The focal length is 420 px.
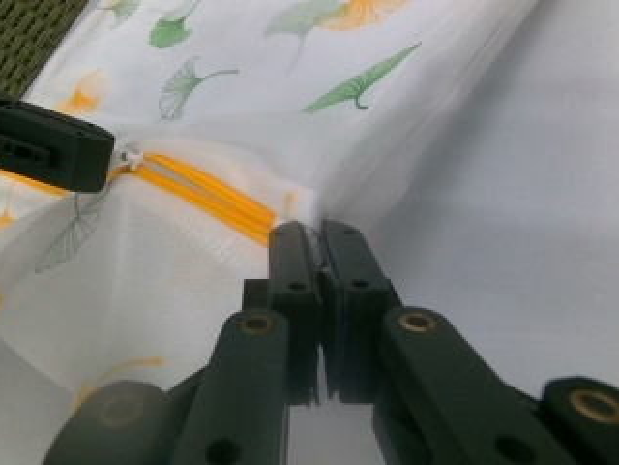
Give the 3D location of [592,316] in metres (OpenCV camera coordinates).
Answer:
(0.085, 0.025, 0.133)

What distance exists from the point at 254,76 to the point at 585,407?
0.235m

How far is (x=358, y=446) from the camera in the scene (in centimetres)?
14.2

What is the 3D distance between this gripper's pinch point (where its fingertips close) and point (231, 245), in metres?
0.042

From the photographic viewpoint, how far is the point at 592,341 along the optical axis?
0.429 feet

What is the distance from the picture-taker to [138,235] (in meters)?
0.171

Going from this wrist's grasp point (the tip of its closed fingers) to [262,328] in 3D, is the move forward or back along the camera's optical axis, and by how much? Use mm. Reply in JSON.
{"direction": "back", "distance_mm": 41}

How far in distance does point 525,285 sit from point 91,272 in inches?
6.77

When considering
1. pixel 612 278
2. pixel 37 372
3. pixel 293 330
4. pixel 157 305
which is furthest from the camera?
pixel 37 372

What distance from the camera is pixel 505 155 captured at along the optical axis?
0.165 metres

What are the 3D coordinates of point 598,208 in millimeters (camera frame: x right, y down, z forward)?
(94, -8, 146)

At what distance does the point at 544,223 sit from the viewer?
0.150 meters

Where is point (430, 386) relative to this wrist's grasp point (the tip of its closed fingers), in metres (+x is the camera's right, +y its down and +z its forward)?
(0.017, 0.014, -0.055)

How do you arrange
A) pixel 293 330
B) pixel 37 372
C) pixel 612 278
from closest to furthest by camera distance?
1. pixel 293 330
2. pixel 612 278
3. pixel 37 372

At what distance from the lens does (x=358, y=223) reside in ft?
0.541

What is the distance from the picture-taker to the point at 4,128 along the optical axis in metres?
0.145

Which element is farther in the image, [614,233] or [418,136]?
[418,136]

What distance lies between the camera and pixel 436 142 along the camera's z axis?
17.9cm

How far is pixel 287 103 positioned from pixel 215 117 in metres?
0.044

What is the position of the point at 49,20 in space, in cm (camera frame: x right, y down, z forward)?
(-26.4, -21.6, 40.3)

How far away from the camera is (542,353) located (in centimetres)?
13.4

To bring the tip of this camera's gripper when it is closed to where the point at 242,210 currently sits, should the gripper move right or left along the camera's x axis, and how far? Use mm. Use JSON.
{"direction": "left", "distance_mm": 22}

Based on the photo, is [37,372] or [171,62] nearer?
[37,372]

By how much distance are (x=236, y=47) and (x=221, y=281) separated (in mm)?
190

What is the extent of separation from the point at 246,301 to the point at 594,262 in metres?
0.116

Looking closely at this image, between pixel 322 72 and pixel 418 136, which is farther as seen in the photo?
pixel 322 72

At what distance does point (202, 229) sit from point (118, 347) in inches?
2.46
